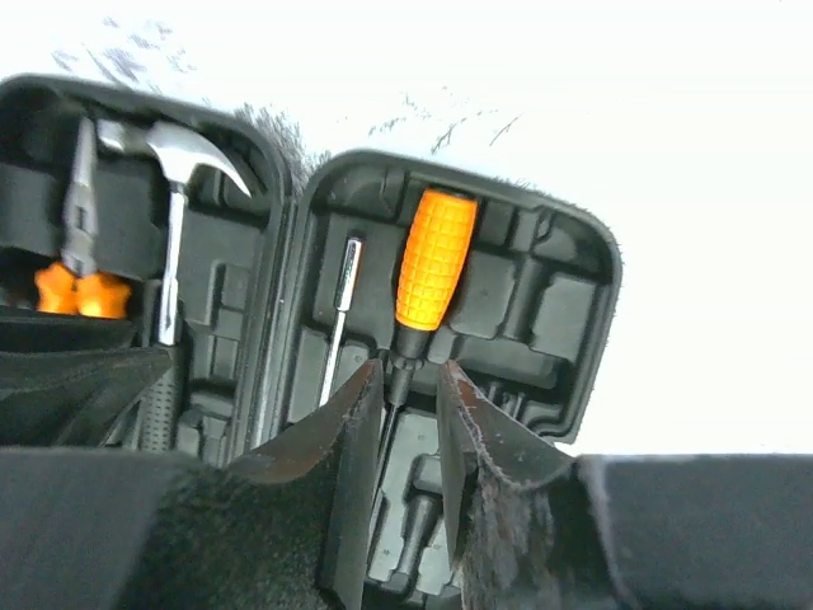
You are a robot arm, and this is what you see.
Left of the end effector or right of it, where's the orange handle at 441,229? Answer: The answer is right.
Along the direction of approach, how far does the hammer lie ahead of the tips? Answer: 11.2 centimetres or so.
Checking alignment with the hammer: does the arm go left or right? Answer: The hammer? left.
With 20 centimetres more along my pointing direction, would I still be short of the orange handle at 441,229? Answer: no
